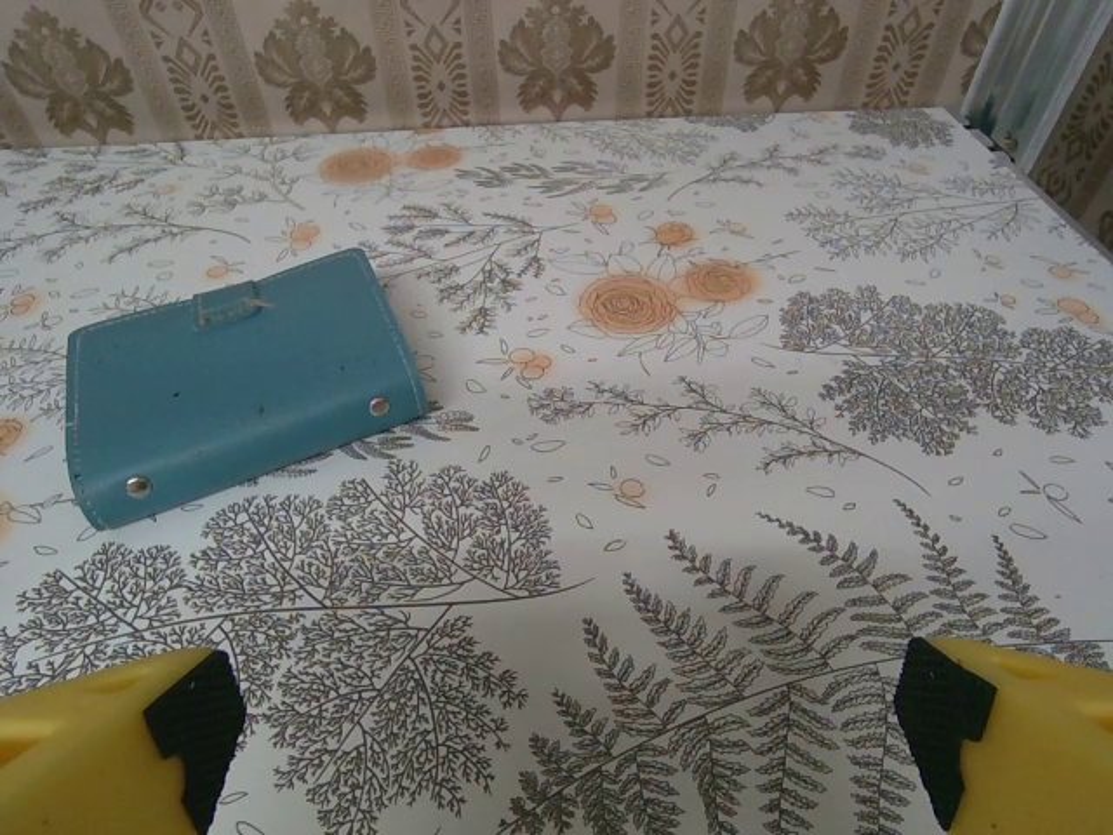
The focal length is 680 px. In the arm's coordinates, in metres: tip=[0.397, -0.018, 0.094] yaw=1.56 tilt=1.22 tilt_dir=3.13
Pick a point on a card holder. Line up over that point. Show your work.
Card holder: pixel (214, 390)
Going straight down, the gripper lands at: (575, 828)
Error right in the image ≈ -0.110 m
Error up in the image ≈ 0.117 m
Image right, in the arm's axes = (cos(yaw), sin(yaw)) = (cos(1.56), sin(1.56)) = (0.011, 1.000)
Image up, in the arm's axes = (-sin(yaw), cos(yaw)) = (-1.000, 0.011)
Move = error right * image right + error up * image up = -0.110 * (0.011, 1.000) + 0.117 * (-1.000, 0.011) = (-0.118, -0.109) m
Target = tip + move = (0.397, -0.018) + (-0.118, -0.109) = (0.279, -0.127) m
Distance to move = sqrt((-0.118)^2 + (-0.109)^2) = 0.161 m
Lined up before moving (within 0.02 m)? 0.161 >= 0.02, so no
